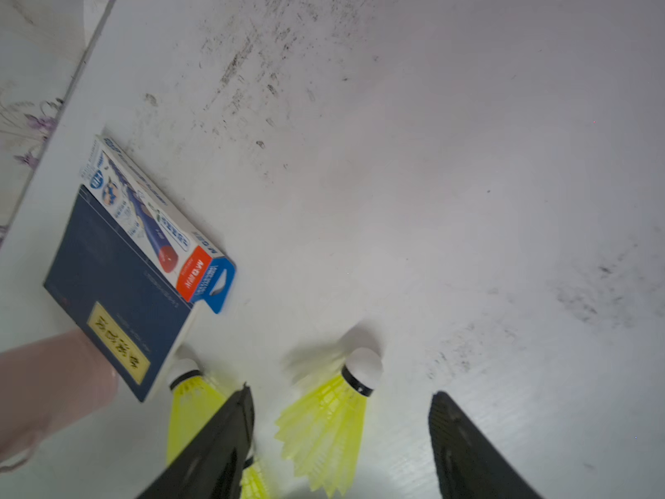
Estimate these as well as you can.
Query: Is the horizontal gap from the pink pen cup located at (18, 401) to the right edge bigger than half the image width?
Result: yes
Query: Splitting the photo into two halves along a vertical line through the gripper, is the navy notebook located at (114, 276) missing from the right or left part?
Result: right
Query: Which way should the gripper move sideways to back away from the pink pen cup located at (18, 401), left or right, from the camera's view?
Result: right
